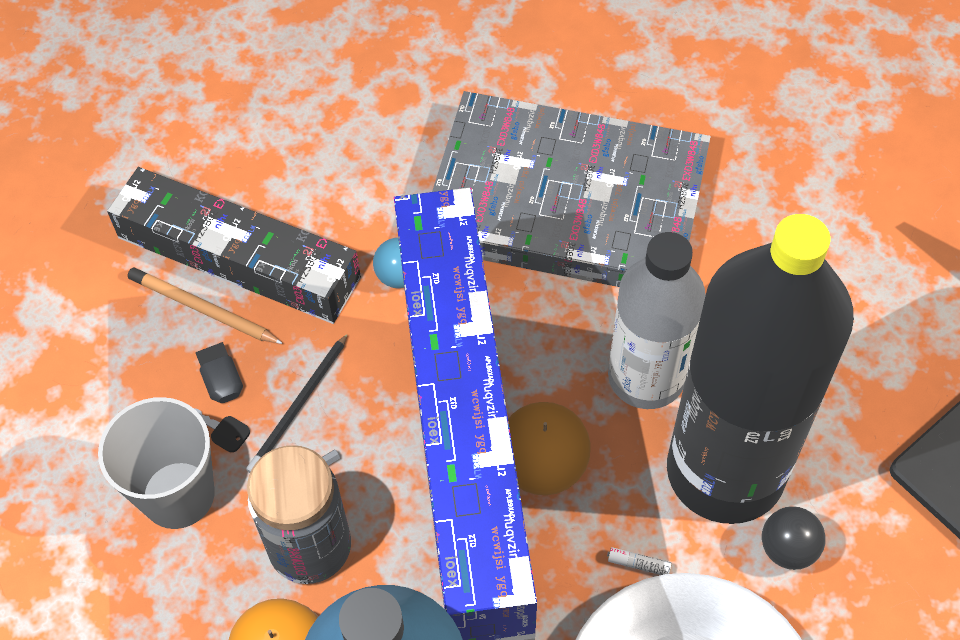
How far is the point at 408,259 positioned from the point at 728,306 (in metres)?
0.207

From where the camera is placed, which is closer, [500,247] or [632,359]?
[632,359]

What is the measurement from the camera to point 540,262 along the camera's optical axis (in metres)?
1.127

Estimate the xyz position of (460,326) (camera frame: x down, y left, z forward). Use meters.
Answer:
(0.004, 0.012, 0.884)

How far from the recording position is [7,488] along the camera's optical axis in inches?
41.47

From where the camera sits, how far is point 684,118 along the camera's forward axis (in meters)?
1.213

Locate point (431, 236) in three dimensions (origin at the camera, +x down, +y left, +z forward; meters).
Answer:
(-0.054, 0.031, 0.917)

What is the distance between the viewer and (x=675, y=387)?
41.66 inches

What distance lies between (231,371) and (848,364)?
47.0 cm

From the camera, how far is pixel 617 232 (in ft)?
3.690

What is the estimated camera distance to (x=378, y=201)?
1175mm

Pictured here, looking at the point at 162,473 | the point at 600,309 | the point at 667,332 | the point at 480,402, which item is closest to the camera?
the point at 480,402

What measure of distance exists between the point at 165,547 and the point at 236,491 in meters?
0.064

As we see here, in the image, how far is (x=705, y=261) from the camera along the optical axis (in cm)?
114.1

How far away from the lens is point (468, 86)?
4.046 ft

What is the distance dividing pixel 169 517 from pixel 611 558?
0.312 m

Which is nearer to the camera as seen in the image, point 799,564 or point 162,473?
point 799,564
